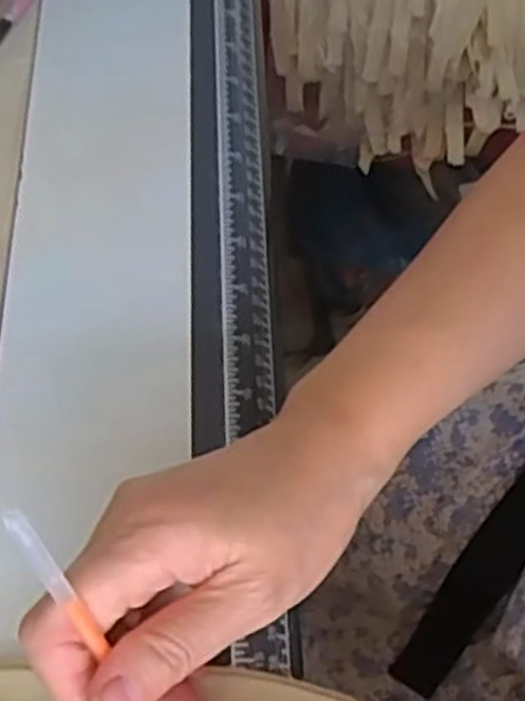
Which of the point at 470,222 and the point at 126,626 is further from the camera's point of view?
the point at 470,222

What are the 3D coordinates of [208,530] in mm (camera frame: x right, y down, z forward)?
(-15, 52, 246)

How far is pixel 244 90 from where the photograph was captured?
17.00 inches

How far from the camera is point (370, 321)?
1.030ft

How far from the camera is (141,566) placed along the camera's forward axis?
23.9cm

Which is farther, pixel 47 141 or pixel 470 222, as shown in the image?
pixel 47 141

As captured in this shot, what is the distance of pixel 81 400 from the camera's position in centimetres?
34.6

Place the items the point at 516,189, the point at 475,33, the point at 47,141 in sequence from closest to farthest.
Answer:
the point at 516,189
the point at 47,141
the point at 475,33

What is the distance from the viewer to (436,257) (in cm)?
33.0

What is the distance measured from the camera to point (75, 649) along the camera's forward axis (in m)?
0.237

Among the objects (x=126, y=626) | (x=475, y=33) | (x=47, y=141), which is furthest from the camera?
(x=475, y=33)

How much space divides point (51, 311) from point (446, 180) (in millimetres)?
661

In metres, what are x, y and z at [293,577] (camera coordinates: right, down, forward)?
(0.010, 0.069, 0.255)

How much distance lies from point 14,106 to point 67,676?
11.85 inches

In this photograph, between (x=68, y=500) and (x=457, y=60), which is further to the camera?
(x=457, y=60)

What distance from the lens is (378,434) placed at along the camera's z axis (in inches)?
11.28

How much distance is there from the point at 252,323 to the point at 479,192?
10.9 cm

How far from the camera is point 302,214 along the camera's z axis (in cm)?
108.1

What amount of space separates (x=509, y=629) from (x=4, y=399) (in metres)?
0.277

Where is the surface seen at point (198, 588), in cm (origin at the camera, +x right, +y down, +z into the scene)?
(-1.8, 7.0, 25.2)

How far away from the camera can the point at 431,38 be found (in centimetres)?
69.0

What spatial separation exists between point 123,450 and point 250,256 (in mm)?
105

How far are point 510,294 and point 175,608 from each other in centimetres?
16.2
